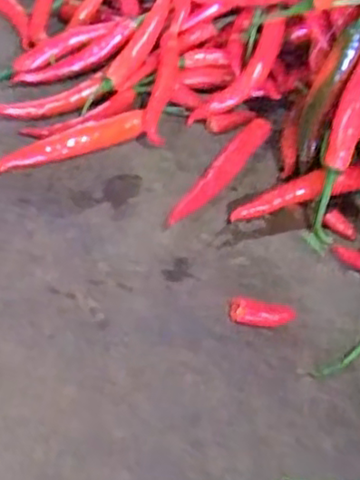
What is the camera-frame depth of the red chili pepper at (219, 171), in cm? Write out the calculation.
Edges: (263, 118), (171, 225)
True size across the view ≈ 11.4 cm
Size in pixels = √((263 - 171)² + (225 - 118)²) = 141 px
Focal length ≈ 670 px
Depth = focal length · true size / size in pixels = 670 · 11.4 / 141 = 54.2 cm
